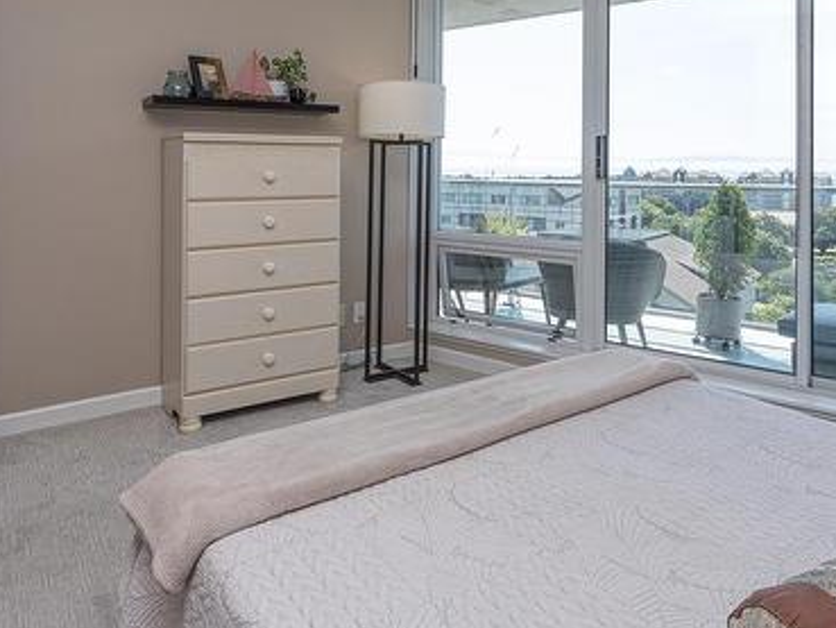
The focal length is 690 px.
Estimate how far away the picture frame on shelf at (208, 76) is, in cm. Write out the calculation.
Opposite edges: (208, 55), (208, 97)
Physical size ≈ 19.5 cm
Apparent size = 97 − 55 = 42 px
Distance from the camera = focal length × physical size / apparent size = 690 × 19.5 / 42 = 320.4 cm
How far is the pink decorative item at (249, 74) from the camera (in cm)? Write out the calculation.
Opposite edges: (252, 50), (252, 98)
Physical size ≈ 23.2 cm
Apparent size = 98 − 50 = 48 px
Distance from the camera = focal length × physical size / apparent size = 690 × 23.2 / 48 = 333.5 cm
